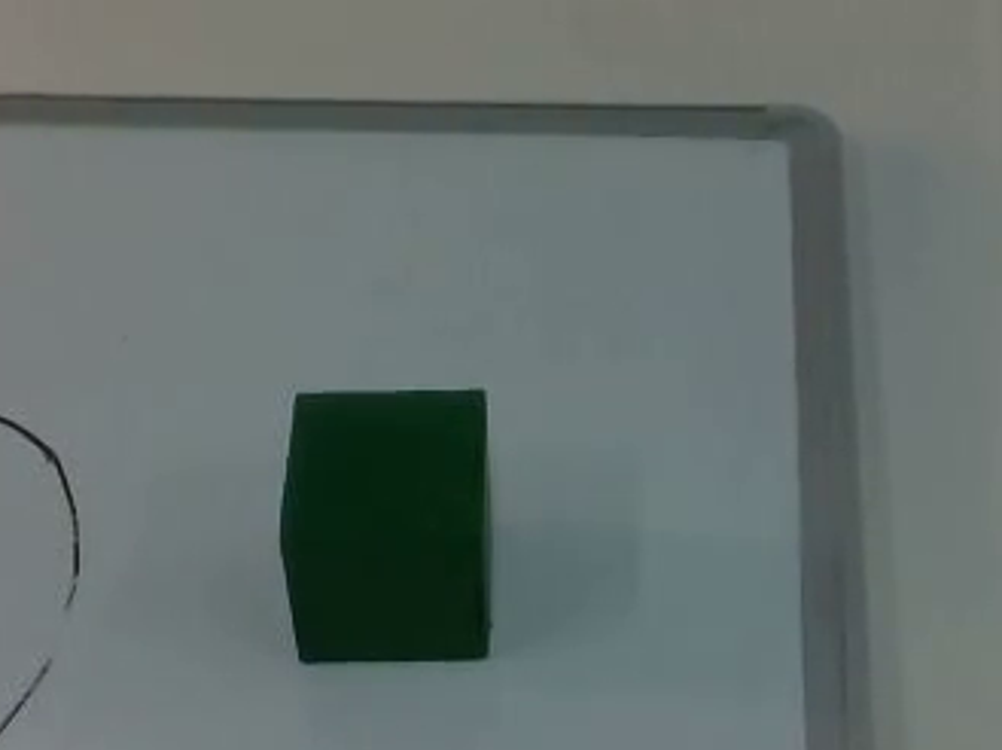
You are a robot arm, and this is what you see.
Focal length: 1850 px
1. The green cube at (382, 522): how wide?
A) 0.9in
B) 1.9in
B)
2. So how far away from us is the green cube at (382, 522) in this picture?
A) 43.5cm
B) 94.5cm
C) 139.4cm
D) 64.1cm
A)
